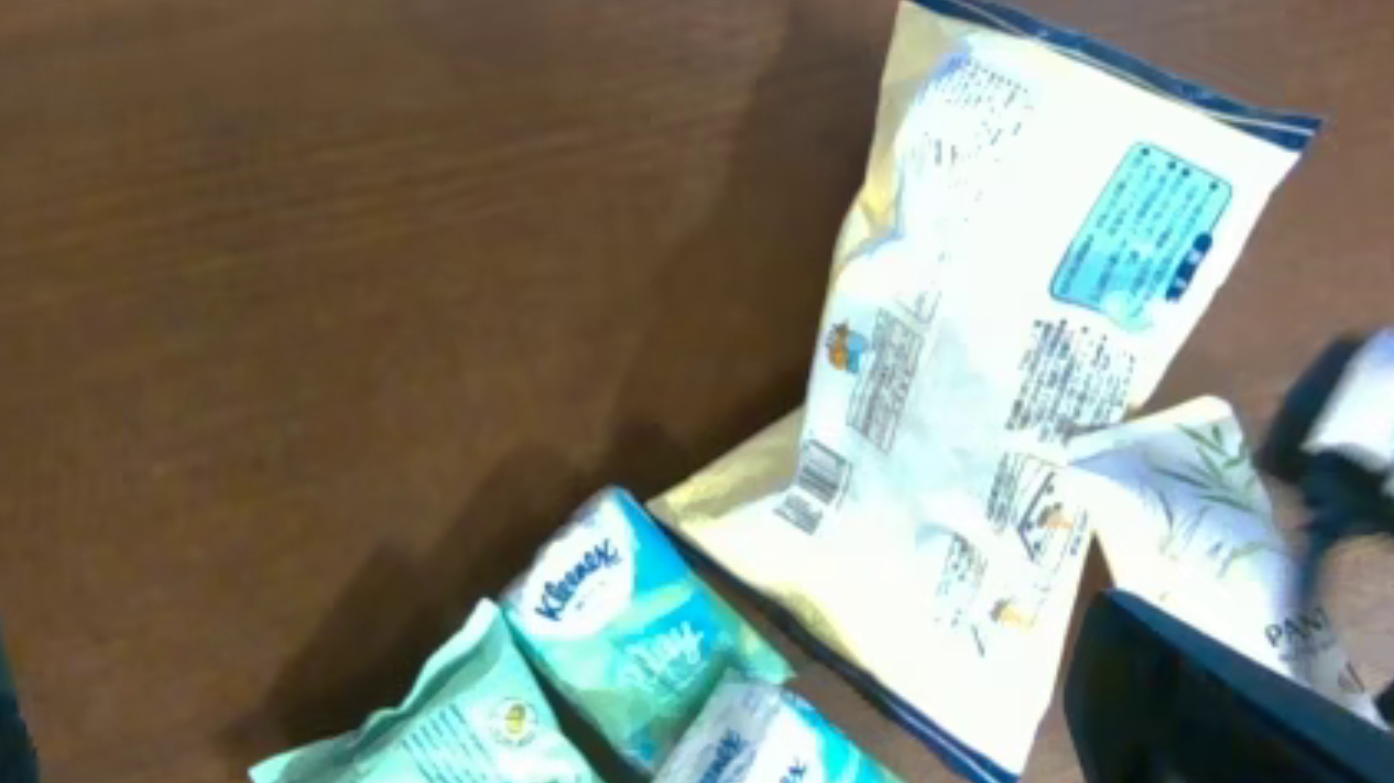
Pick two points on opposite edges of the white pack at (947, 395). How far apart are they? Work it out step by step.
True span ≈ 20.4 cm
Endpoints: (829, 654), (1107, 48)
Span in pixels = √((1107 - 829)² + (654 - 48)²) = 667 px
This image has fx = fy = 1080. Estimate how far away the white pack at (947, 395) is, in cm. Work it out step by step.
Depth = focal length · true span / span in pixels = 1080 · 20.4 / 667 = 33.0 cm
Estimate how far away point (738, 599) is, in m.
0.340
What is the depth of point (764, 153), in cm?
38.4
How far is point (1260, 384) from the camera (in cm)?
37.7
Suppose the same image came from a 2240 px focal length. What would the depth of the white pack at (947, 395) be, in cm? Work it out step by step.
Depth = focal length · true span / span in pixels = 2240 · 20.4 / 667 = 68.5 cm
